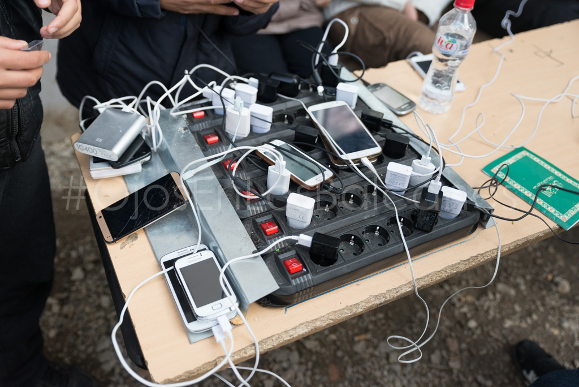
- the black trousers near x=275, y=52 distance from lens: 122.2 centimetres
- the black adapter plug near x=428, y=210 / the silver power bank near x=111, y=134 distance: 46.3 centimetres
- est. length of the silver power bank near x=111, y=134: 10.8 centimetres
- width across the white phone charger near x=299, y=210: 4.3 centimetres
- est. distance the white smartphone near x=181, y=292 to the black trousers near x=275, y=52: 74.3 centimetres
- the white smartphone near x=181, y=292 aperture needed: 7.6 centimetres
